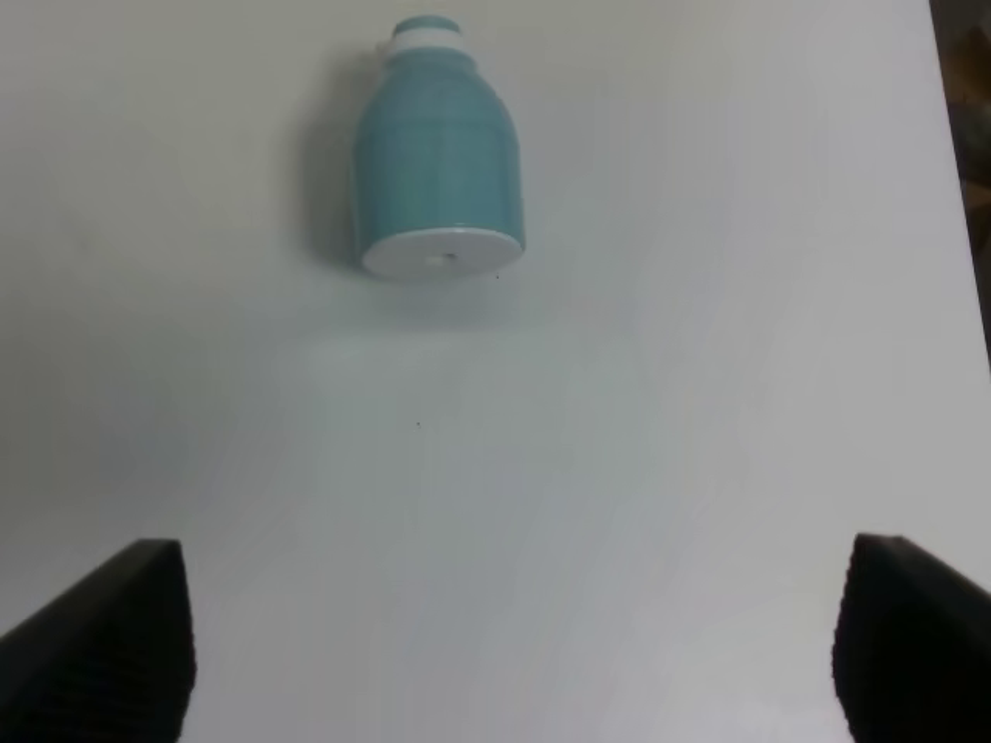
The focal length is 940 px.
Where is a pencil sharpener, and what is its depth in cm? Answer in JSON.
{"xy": [437, 152], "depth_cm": 31.5}
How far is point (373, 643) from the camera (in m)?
0.371
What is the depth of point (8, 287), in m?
0.380
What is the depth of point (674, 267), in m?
0.415
